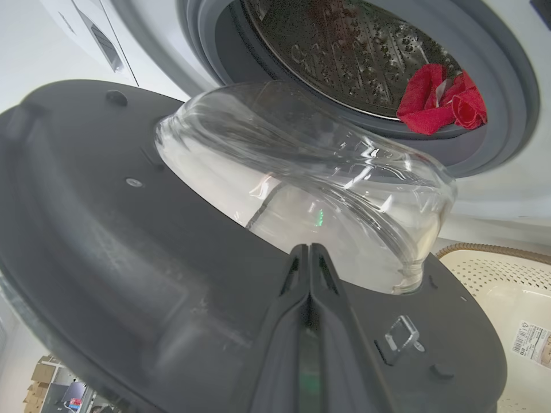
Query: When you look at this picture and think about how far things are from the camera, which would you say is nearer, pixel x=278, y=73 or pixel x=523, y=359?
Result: pixel x=278, y=73
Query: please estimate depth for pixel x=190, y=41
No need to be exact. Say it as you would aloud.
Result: twenty-eight centimetres
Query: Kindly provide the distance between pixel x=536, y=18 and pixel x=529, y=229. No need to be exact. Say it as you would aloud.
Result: thirty-one centimetres
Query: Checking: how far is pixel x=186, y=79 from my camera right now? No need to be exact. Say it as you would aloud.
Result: thirty-six centimetres
